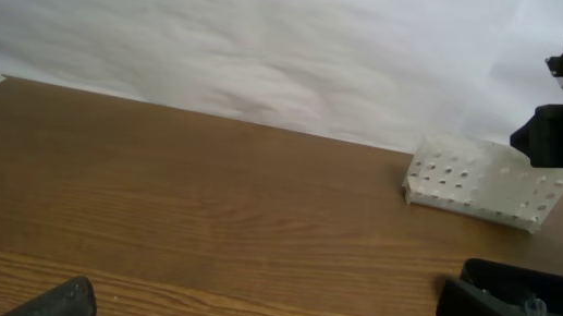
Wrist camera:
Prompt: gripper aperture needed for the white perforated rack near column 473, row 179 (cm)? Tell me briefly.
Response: Probably around 10.0 cm.

